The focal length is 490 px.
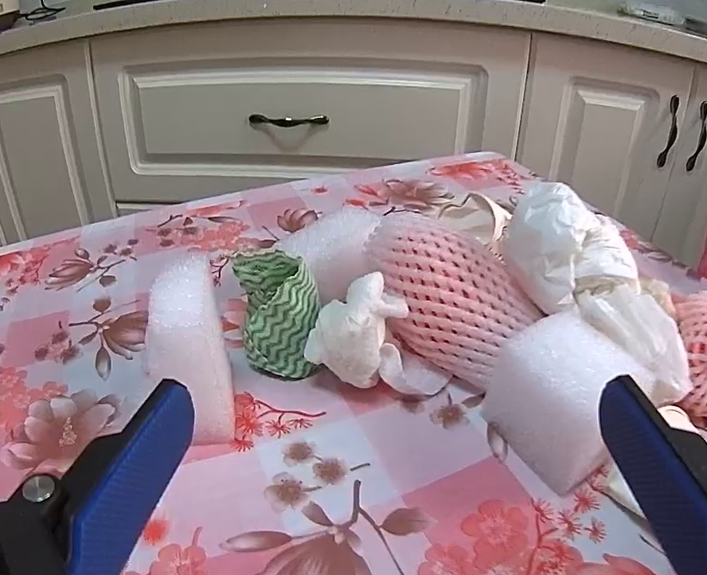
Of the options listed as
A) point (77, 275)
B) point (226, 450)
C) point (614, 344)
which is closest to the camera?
point (614, 344)

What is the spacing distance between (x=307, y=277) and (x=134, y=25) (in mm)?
650

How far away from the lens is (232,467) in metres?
0.238

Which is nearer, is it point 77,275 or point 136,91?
point 77,275

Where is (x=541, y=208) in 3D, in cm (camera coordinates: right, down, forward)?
(10.2, -4.2, 25.0)

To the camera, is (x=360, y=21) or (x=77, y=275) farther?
(x=360, y=21)

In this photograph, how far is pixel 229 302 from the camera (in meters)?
0.352

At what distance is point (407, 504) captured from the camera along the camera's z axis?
0.726 feet

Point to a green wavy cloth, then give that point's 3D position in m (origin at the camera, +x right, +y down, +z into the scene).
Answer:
(281,316), at (-0.039, 0.016, 0.267)

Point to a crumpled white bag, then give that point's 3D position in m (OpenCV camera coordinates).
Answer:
(568, 248), at (0.112, -0.019, 0.238)

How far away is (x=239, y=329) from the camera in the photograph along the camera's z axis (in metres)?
0.328

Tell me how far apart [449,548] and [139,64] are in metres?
0.813

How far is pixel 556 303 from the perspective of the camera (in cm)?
25.1

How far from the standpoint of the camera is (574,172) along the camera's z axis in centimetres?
74.3

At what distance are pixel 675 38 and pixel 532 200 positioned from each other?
581 millimetres

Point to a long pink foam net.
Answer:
[448,296]

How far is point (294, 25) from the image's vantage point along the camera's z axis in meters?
0.651

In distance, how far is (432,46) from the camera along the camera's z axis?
64.9cm

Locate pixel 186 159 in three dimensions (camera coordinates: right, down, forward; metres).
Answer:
(-0.297, -0.219, 0.810)

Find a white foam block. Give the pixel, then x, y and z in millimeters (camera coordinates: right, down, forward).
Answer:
(189,336), at (-74, 23, 214)

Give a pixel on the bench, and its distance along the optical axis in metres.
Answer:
(2, 360), 0.289 metres

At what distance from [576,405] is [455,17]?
590 millimetres
